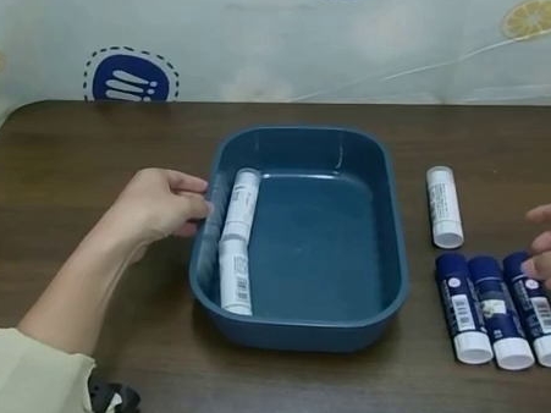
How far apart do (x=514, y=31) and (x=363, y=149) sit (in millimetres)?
235

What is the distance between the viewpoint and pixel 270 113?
771 mm

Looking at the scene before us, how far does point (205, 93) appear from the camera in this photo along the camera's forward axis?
724 millimetres

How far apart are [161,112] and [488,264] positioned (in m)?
0.450

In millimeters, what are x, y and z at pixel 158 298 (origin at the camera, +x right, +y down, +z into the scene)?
(-101, 86, 507)

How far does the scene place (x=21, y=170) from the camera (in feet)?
2.119

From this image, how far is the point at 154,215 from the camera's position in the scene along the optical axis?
16.20 inches

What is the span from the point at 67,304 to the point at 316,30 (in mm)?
426

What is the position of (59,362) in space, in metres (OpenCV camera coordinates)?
(-0.127, 0.100, 0.347)

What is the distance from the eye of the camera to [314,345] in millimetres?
461

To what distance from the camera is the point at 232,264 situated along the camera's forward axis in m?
0.498

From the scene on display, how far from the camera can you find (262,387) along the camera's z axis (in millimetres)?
446

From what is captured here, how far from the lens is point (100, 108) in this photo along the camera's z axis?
2.439 feet

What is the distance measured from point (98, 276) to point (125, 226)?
3.9cm

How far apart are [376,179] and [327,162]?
0.051m

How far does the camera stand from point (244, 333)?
0.462 m

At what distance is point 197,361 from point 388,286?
16.7 centimetres

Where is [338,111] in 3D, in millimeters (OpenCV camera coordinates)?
(84, -141, 757)
